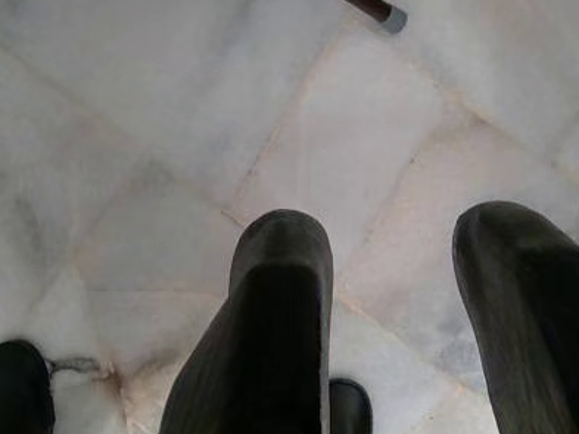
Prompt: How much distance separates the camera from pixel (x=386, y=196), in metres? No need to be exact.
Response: 0.64 metres

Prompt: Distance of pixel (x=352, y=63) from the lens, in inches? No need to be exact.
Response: 25 inches

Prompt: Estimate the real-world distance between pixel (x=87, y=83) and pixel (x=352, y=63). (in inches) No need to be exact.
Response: 11 inches

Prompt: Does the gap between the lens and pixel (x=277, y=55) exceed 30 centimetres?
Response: yes

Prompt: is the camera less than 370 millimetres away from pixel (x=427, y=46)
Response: no

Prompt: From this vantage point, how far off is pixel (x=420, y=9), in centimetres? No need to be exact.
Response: 65 centimetres

